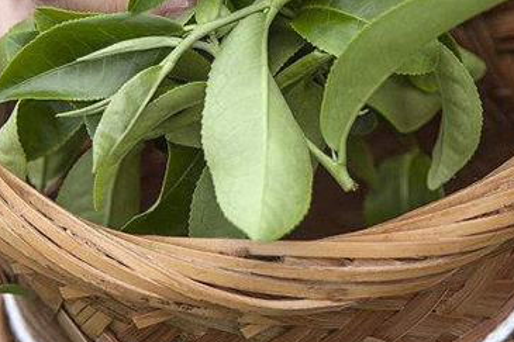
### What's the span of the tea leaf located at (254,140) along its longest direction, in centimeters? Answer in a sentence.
The span of the tea leaf located at (254,140) along its longest direction is 6.3cm.

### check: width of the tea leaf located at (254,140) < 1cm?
no

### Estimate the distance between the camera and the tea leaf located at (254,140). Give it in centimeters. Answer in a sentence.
By my estimate, the tea leaf located at (254,140) is 58.6cm from the camera.

